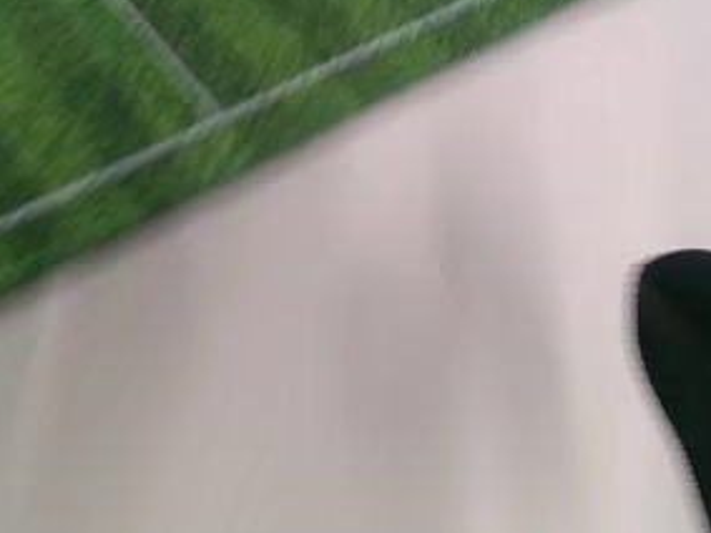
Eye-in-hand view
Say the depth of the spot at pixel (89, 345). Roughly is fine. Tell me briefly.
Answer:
Estimated at 16 centimetres.
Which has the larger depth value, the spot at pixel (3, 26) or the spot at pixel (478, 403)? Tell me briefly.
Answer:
I think the spot at pixel (3, 26).
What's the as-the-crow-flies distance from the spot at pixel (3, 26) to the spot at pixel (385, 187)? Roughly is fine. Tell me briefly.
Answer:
Close to 9 centimetres.
